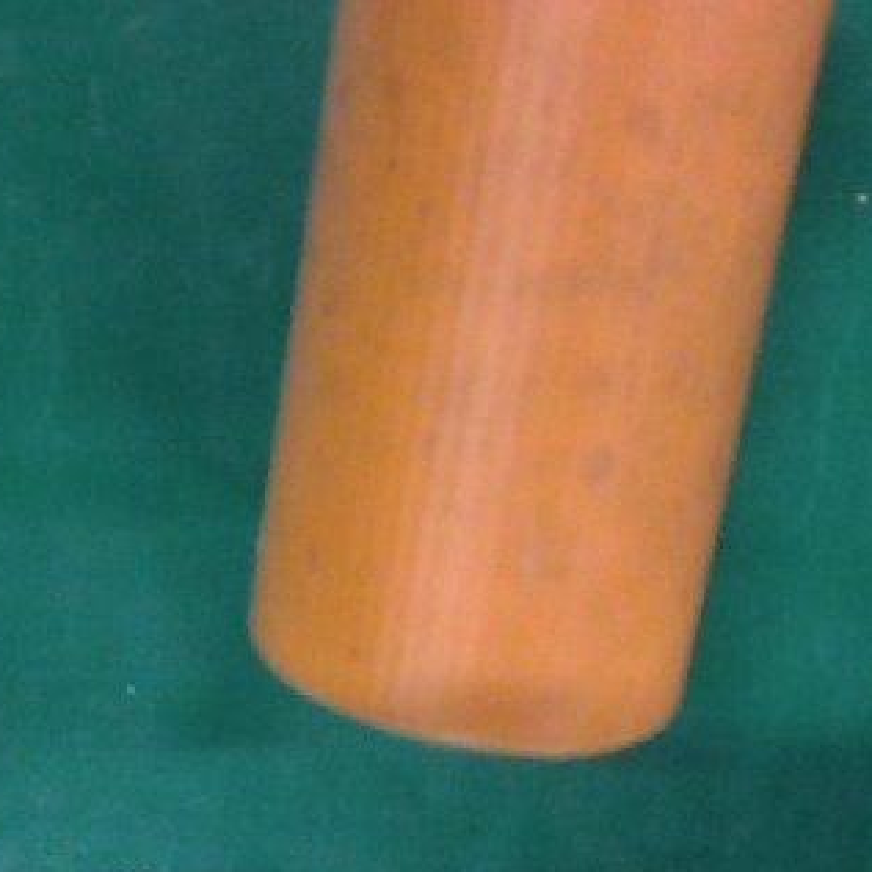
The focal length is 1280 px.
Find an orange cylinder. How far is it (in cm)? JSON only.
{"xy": [539, 302], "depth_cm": 11.5}
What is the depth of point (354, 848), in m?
0.16
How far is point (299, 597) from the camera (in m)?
0.13
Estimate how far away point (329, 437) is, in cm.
12.4
